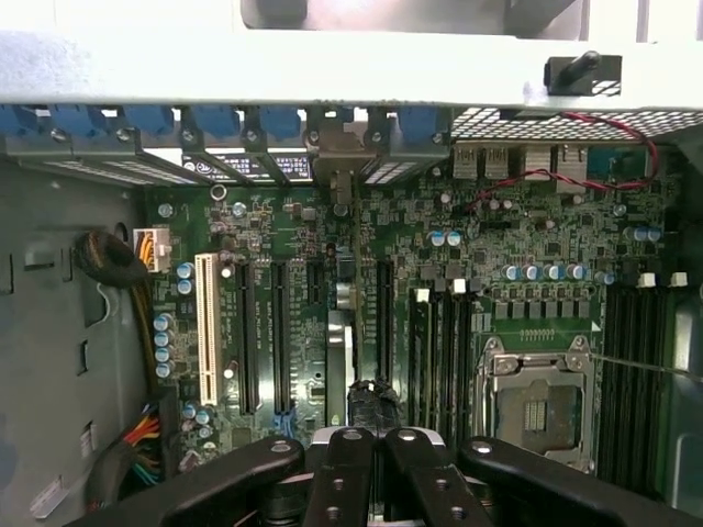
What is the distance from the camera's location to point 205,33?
98mm

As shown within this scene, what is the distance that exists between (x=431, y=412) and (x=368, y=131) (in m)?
0.185

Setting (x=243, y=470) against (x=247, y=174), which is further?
(x=247, y=174)

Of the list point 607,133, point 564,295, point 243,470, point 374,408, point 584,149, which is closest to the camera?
point 243,470

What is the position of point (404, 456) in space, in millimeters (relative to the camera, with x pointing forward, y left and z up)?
(98, -12, -43)

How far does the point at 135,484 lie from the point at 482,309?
8.51 inches

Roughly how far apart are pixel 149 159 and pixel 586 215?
240mm

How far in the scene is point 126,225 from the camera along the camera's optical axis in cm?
23.6

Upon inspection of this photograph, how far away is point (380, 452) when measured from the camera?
11.2 cm

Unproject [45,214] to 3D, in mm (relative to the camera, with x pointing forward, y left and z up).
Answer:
(167, 119, 21)

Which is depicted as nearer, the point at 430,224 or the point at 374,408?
the point at 374,408

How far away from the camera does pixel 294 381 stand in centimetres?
25.9

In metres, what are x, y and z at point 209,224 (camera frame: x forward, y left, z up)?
(0.248, 0.081, 0.025)

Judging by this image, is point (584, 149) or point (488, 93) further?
point (584, 149)

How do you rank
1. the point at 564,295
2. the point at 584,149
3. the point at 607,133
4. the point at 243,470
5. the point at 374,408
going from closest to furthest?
the point at 243,470 < the point at 374,408 < the point at 607,133 < the point at 584,149 < the point at 564,295

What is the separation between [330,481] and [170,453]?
194 mm

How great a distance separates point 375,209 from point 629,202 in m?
0.157

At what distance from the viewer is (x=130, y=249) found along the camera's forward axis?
22.0 cm

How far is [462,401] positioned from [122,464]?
187 millimetres

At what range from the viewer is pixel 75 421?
0.612 feet

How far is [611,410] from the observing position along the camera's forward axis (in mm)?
271

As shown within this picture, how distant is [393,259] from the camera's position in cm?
25.6

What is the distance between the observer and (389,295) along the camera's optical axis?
0.837 ft
